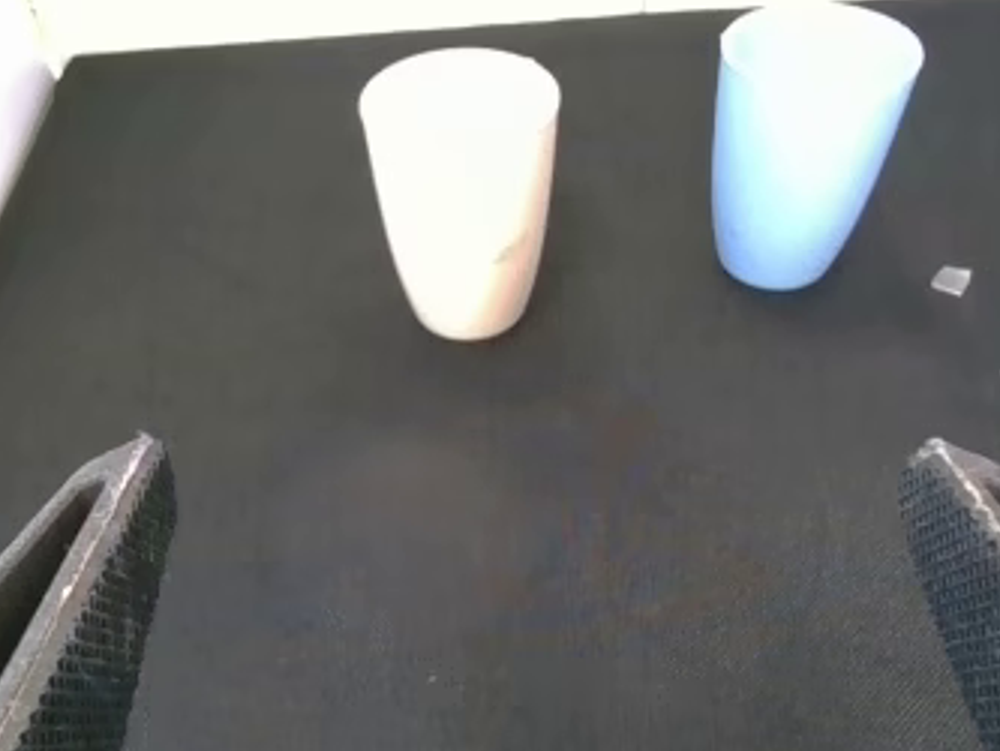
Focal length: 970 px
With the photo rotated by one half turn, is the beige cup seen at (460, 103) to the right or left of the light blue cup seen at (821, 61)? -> right
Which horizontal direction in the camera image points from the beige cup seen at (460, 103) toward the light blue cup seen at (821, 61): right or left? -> right
